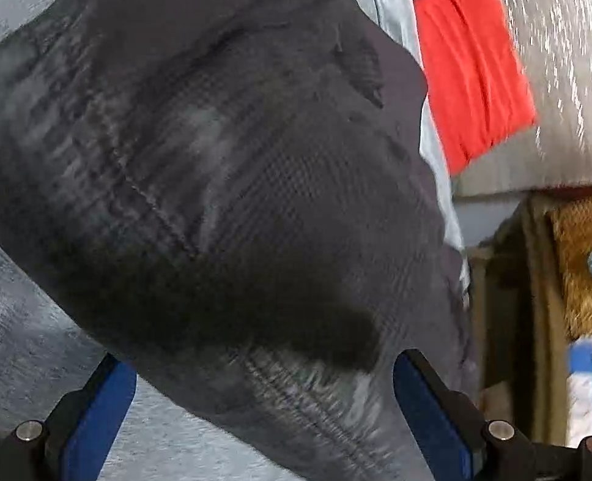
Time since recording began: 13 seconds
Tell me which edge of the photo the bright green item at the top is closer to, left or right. It's red, not green; the right edge.
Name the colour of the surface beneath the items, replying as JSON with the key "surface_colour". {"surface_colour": "grey"}
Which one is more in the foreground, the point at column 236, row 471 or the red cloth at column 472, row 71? The point at column 236, row 471.
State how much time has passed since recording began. 13 seconds
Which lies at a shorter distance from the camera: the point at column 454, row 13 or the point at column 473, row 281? The point at column 454, row 13.
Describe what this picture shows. A dark piece of fabric, apparently a garment, lies across a grey surface between two gripper fingers, with something bright red and some brownish items near the right edge.
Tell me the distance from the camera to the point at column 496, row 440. 6.6 cm.
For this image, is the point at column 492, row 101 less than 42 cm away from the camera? No.
